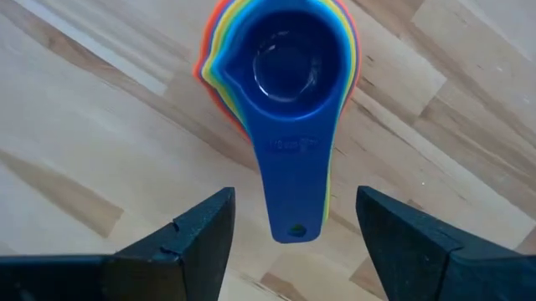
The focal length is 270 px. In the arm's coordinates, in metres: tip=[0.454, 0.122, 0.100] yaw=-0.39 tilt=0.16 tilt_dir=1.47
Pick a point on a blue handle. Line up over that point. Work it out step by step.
Blue handle: at (288, 184)
Where the gripper would land: (295, 171)
Offset right in the image ≈ -0.003 m
Offset up in the image ≈ -0.008 m
Image right, in the arm's axes = (cos(yaw), sin(yaw)) = (cos(-0.39), sin(-0.39)) = (0.925, -0.380)
Image up, in the arm's axes = (-sin(yaw), cos(yaw)) = (0.380, 0.925)
Move = offset right * image right + offset up * image up = -0.003 * (0.925, -0.380) + (-0.008) * (0.380, 0.925) = (-0.006, -0.006) m
Goal = tip + move = (0.454, 0.122) + (-0.006, -0.006) = (0.448, 0.116) m
Length of the move = sqrt((-0.006)^2 + (-0.006)^2) = 0.008 m
Lined up before the move (within 0.02 m)? 0.008 < 0.02, so yes
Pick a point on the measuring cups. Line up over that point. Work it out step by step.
Measuring cups: at (280, 75)
Where the gripper would land: (295, 171)
Offset right in the image ≈ -0.008 m
Offset up in the image ≈ 0.050 m
Image right, in the arm's axes = (cos(yaw), sin(yaw)) = (cos(-0.39), sin(-0.39)) = (0.925, -0.380)
Image up, in the arm's axes = (-sin(yaw), cos(yaw)) = (0.380, 0.925)
Move = offset right * image right + offset up * image up = -0.008 * (0.925, -0.380) + 0.050 * (0.380, 0.925) = (0.012, 0.049) m
Goal = tip + move = (0.454, 0.122) + (0.012, 0.049) = (0.466, 0.171) m
Length of the move = sqrt(0.012^2 + 0.049^2) = 0.050 m
Lined up before the move (within 0.02 m)? 0.050 >= 0.02, so no
